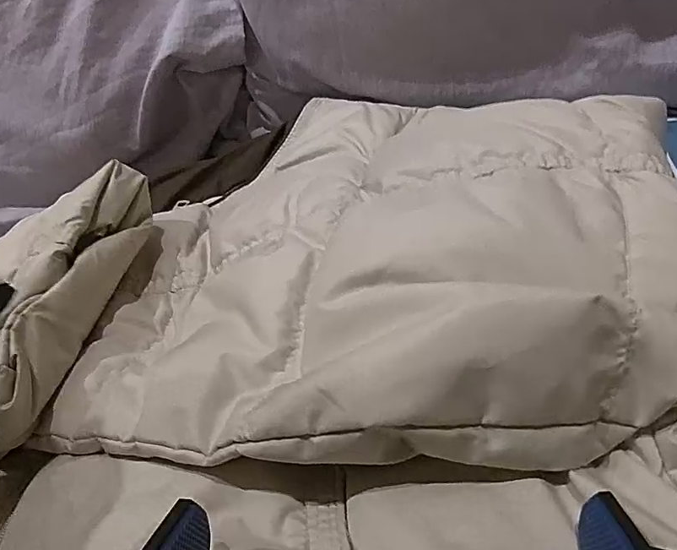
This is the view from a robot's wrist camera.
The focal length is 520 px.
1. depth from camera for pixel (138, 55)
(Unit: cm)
Close to 37.7 centimeters.
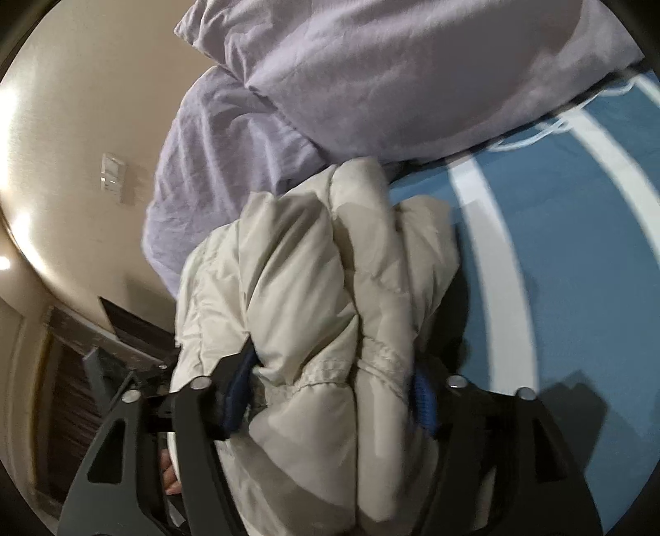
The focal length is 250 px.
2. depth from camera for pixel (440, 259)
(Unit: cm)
Close to 12.7 centimeters.
